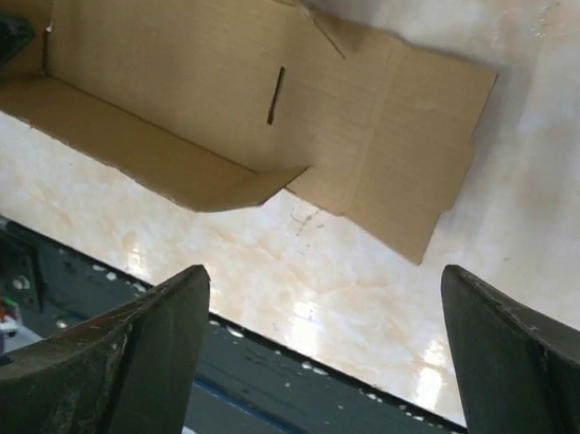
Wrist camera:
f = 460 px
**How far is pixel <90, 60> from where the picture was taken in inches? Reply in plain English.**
In camera coordinates, pixel <90, 60> has a depth of 12 in.

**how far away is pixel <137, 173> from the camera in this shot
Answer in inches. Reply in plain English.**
From where the picture was taken, pixel <137, 173> is about 9 in away.

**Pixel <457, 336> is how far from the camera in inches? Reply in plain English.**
The distance from the camera to pixel <457, 336> is 5 in.

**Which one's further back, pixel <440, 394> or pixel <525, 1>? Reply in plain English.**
As for pixel <440, 394> and pixel <525, 1>, the farther away is pixel <440, 394>.

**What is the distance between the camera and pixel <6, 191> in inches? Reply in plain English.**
The estimated depth of pixel <6, 191> from the camera is 17 in.

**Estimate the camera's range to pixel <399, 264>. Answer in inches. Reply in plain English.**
Pixel <399, 264> is at a depth of 9 in.

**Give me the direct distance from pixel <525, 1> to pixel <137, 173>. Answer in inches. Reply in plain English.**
distance from pixel <525, 1> to pixel <137, 173> is roughly 8 in

